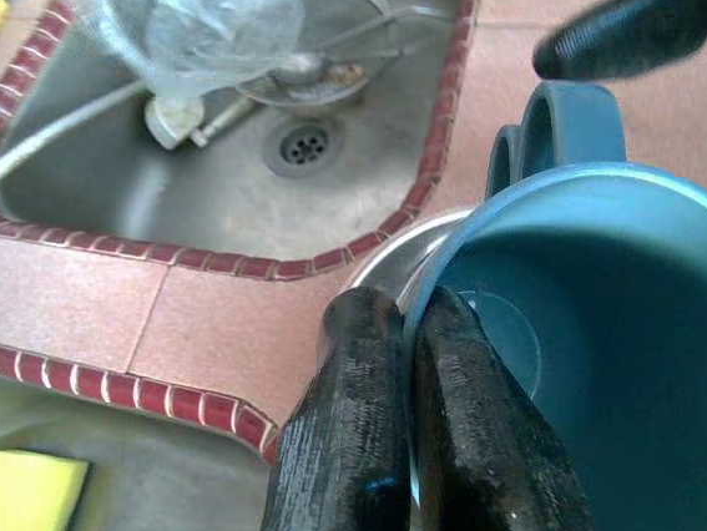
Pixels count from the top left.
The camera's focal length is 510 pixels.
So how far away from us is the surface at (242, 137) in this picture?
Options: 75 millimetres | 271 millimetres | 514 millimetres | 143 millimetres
514 millimetres
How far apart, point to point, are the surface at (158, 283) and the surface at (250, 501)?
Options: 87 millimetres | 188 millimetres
188 millimetres
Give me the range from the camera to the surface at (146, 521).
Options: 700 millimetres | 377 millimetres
377 millimetres
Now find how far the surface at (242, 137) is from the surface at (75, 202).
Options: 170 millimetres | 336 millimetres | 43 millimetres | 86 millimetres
170 millimetres
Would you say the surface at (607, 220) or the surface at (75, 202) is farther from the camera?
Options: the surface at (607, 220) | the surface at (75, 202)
the surface at (75, 202)
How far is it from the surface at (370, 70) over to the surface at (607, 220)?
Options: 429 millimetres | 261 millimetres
429 millimetres
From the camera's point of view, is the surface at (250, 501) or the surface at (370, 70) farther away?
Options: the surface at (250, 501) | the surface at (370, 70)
the surface at (370, 70)
